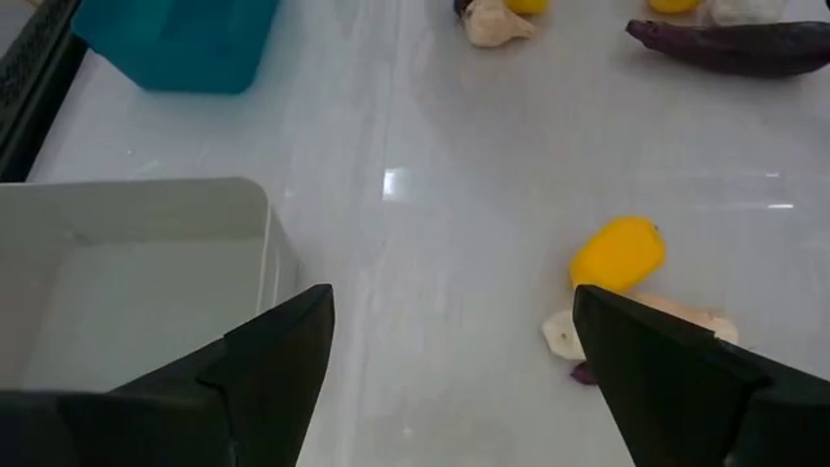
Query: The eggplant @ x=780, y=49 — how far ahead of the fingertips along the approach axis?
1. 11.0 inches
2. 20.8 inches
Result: 1
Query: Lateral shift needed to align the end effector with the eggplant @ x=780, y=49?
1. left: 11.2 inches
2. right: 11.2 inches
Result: 2
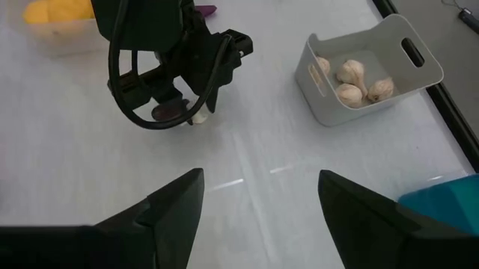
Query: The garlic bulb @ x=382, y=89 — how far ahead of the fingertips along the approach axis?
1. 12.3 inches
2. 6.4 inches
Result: 1
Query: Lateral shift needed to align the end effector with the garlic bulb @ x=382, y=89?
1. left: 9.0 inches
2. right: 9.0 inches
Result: 2
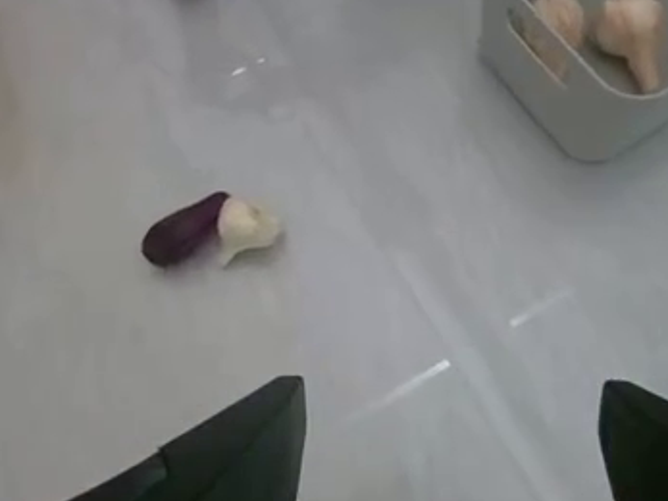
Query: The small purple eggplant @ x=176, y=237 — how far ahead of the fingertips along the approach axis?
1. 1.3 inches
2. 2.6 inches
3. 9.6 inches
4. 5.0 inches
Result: 3
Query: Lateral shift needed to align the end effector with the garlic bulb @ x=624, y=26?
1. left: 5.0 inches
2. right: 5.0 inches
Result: 2
